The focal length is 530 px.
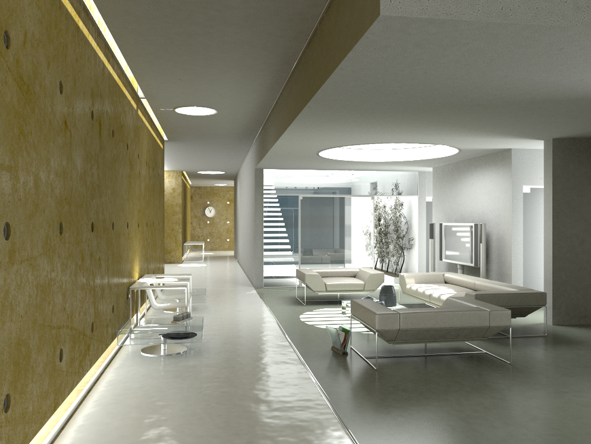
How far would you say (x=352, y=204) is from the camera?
40.4ft

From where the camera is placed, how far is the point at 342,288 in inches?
372

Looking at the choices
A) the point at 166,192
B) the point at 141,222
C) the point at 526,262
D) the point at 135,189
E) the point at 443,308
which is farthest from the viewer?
the point at 166,192

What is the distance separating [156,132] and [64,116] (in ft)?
21.5

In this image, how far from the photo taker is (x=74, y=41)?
13.4 ft

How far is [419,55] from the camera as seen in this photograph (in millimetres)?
3818

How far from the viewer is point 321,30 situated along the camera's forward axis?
4684 mm

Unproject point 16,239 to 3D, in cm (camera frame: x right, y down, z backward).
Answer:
(-153, 10, -289)

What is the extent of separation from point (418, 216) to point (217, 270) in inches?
259

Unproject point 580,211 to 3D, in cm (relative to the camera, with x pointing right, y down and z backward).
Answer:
(416, -15, -770)

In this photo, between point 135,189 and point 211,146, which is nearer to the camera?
point 135,189

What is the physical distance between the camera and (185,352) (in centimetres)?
604

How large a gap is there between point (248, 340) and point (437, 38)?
447cm

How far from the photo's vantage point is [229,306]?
9.34 m

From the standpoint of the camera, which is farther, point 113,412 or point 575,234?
point 575,234

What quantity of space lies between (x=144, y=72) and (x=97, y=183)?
2.06 m

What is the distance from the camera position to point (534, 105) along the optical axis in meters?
5.47

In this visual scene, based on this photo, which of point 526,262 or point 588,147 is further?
point 526,262

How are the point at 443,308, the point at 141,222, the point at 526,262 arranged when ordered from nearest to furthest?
the point at 443,308 < the point at 141,222 < the point at 526,262

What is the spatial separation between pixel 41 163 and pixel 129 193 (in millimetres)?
3613

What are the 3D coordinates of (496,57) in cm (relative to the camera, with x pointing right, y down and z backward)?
(147, -120, -386)

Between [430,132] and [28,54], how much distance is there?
5.27 metres

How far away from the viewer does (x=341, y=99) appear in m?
5.20
